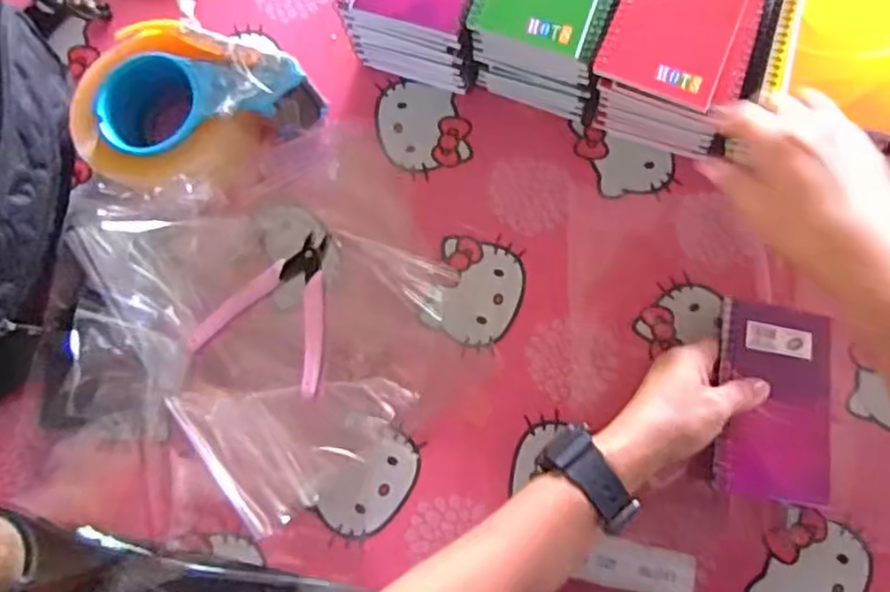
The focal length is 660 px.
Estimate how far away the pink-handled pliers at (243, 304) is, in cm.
49.9
